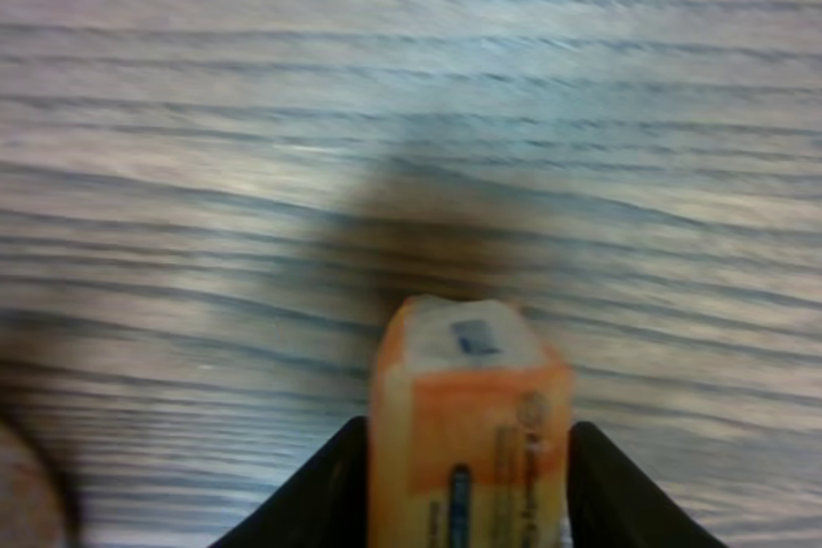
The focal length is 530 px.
How far does the camera sit from the orange packet @ <472, 382>? Use inches.
2.8
Operator here: in the gripper camera, should I jog up or down to aim at the orange packet @ <472, 382>?
up
